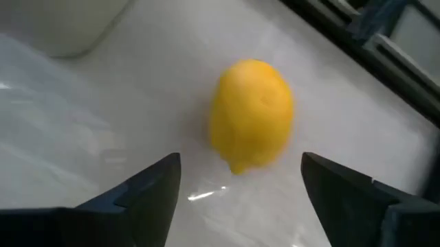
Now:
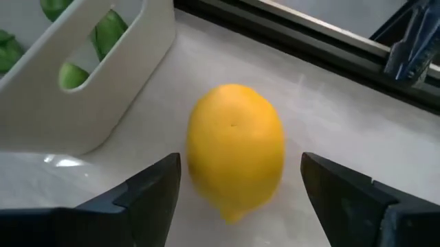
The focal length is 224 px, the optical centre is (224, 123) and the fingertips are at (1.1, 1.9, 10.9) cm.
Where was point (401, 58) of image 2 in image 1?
[361, 21]
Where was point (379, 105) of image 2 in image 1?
[329, 52]
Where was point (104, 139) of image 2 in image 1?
[82, 50]
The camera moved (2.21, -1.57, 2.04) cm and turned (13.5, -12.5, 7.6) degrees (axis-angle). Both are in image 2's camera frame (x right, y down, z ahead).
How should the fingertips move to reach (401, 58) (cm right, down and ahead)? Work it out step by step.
Same point in image 1: (361, 21)
Lens distortion: small, but the parallax is too slight for a reliable depth
Depth by eye ≈ 14.2 cm
Right of the camera ≈ 11.4 cm
Down from the camera ≈ -4.2 cm
From the fingertips = (right, down, depth) − fingertips = (11.4, -4.2, 14.2) − (1.1, 1.9, 10.9) = (10.3, -6.1, 3.3) cm
Would the fingertips close on that exact spot? no
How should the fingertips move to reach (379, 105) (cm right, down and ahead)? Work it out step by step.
Same point in image 1: (329, 52)
Lens distortion: too large to triangulate
Depth by eye ≈ 16.2 cm
Right of the camera ≈ 11.4 cm
Down from the camera ≈ -1.4 cm
From the fingertips = (right, down, depth) − fingertips = (11.4, -1.4, 16.2) − (1.1, 1.9, 10.9) = (10.3, -3.3, 5.3) cm
Would the fingertips close on that exact spot? no
